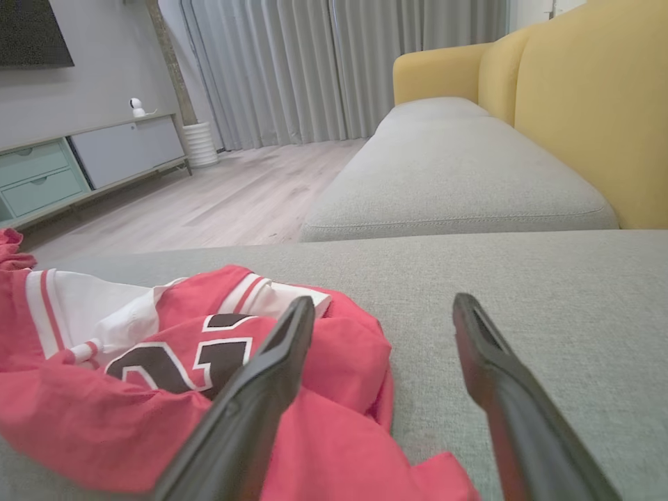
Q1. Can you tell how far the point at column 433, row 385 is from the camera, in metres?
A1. Roughly 0.194 metres.

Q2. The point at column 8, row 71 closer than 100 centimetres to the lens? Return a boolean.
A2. False

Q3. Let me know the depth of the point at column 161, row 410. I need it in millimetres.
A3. Roughly 162 millimetres.

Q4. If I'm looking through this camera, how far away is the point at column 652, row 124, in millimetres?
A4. Roughly 449 millimetres.

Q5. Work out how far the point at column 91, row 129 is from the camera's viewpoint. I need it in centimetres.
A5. Roughly 222.9 centimetres.

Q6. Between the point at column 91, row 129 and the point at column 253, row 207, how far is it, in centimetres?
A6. Roughly 112.4 centimetres.

